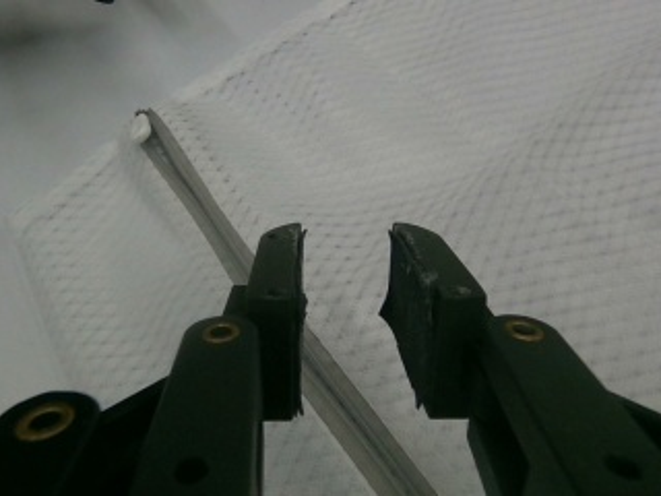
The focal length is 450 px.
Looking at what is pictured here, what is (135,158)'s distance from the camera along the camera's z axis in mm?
213

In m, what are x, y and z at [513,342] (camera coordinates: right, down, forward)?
(0.028, 0.015, 0.070)

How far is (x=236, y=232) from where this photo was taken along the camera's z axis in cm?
18.5

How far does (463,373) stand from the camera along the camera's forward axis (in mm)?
79

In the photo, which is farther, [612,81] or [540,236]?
[612,81]

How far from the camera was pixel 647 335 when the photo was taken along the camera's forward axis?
5.87 inches

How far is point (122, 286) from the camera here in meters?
0.190

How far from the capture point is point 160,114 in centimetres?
22.1

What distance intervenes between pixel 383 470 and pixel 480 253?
0.083 m

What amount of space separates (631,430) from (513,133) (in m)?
0.159

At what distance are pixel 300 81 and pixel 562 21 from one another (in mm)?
127

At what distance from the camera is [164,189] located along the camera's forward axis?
0.667 feet

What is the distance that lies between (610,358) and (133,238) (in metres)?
0.191

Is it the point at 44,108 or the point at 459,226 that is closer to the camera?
the point at 459,226

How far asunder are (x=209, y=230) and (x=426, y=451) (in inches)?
4.68

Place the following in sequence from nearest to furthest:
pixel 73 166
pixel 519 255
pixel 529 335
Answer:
pixel 529 335
pixel 519 255
pixel 73 166

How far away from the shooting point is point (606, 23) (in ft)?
0.680

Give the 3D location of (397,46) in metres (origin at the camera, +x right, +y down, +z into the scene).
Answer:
(0.033, -0.100, 0.223)

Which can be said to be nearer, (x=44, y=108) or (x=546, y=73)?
(x=546, y=73)

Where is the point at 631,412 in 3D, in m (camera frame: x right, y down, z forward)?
(0.042, 0.023, 0.064)

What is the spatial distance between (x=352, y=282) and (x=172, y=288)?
0.244ft

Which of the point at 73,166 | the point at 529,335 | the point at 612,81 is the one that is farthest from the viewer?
the point at 73,166

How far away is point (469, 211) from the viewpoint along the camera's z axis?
0.176 meters
